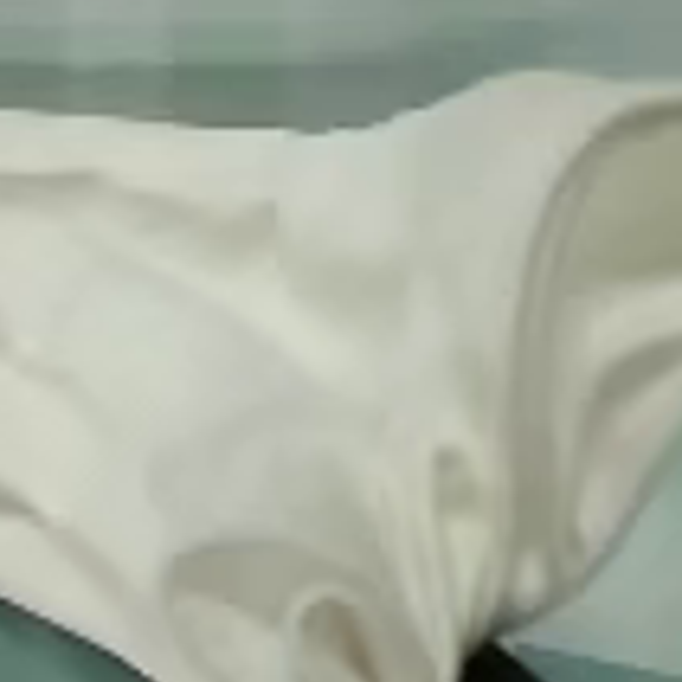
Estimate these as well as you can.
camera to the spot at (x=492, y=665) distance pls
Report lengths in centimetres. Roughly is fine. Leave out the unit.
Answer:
17
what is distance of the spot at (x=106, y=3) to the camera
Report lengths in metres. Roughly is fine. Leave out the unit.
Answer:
0.43
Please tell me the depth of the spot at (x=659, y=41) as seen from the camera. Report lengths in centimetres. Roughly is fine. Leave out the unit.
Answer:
34
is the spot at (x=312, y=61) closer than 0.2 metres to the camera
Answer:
no
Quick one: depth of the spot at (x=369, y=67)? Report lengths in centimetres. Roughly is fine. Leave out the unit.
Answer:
38
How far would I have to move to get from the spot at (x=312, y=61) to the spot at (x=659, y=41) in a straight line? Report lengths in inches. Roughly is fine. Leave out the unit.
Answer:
4
